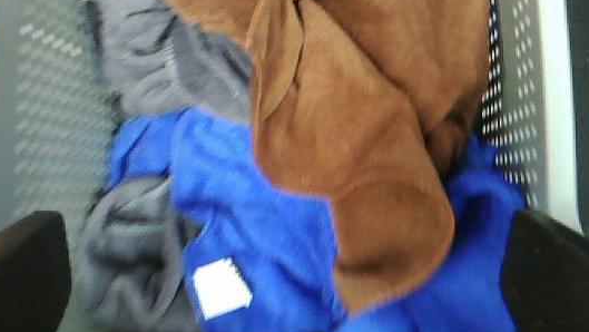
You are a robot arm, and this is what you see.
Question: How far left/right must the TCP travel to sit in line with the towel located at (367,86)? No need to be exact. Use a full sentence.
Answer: With respect to the gripper tips, the lateral displacement of the towel located at (367,86) is 5cm to the right.

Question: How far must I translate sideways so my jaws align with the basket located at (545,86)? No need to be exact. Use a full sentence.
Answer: In the left-right direction, the basket located at (545,86) is displaced from the claw by 11cm to the right.

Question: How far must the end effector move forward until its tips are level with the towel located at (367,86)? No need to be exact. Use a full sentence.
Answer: In the gripper's forward direction, the gap from the tips to the towel located at (367,86) measures 19cm.

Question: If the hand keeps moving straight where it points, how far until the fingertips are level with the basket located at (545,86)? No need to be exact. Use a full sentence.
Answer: The approach-axis offset between the TCP and the basket located at (545,86) is 12cm.

